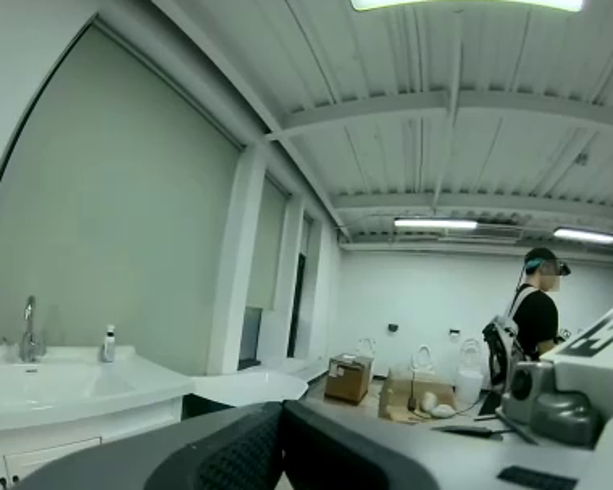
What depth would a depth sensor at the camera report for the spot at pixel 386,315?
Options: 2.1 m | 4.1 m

4.1 m

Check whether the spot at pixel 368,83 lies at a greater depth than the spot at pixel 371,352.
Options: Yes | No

No

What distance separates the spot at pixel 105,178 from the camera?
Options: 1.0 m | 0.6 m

1.0 m

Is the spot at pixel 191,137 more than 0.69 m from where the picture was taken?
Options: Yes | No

Yes

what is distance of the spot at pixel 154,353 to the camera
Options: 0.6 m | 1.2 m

1.2 m

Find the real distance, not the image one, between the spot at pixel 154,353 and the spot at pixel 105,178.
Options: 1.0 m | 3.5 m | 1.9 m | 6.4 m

1.0 m

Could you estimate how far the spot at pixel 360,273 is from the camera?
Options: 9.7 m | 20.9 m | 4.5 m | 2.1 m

4.5 m

